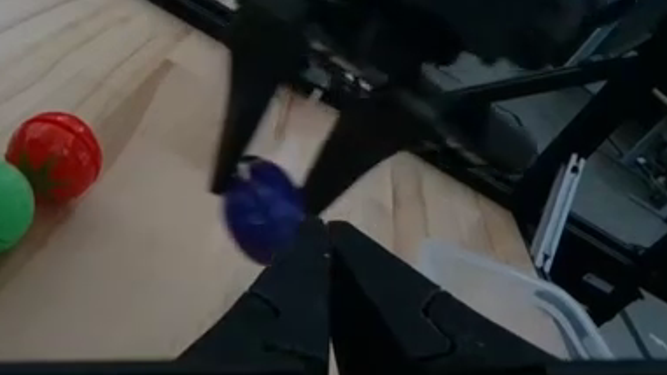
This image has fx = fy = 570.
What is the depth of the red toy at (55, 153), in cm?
32.9
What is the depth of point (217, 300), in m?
0.36
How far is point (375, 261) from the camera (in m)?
0.09
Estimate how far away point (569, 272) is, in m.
0.77
